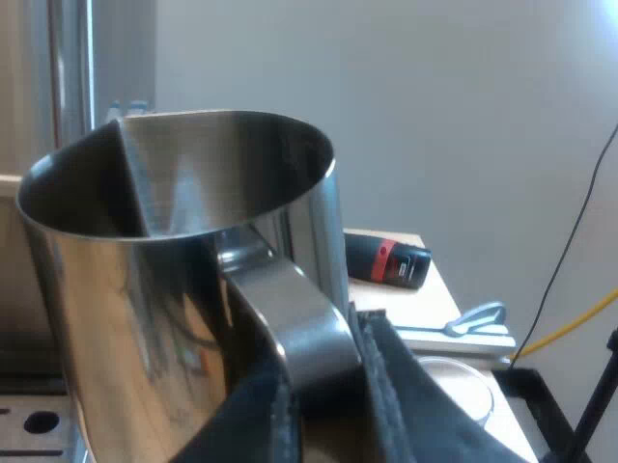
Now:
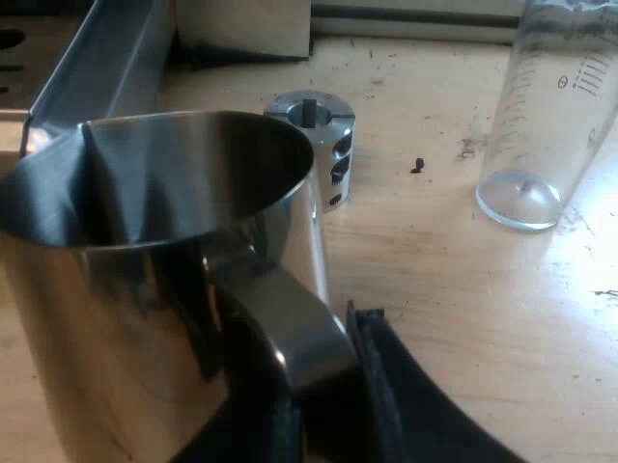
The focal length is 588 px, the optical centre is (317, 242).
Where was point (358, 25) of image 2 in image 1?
hidden
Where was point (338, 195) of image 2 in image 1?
out of view
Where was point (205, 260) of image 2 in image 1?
moved
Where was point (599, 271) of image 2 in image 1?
out of view
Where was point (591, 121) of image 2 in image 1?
out of view
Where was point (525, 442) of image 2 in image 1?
out of view
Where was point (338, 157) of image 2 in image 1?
out of view
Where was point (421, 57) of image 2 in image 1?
hidden
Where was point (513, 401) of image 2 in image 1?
out of view
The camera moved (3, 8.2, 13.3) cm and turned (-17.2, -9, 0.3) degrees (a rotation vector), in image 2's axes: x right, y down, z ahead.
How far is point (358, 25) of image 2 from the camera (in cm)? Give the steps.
Same point in image 1: hidden, so can't triangulate
Depth by eye ≈ 39.1 cm
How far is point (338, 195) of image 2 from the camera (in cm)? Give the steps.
Same point in image 1: out of view, so can't triangulate
Depth by eye ≈ 27.4 cm
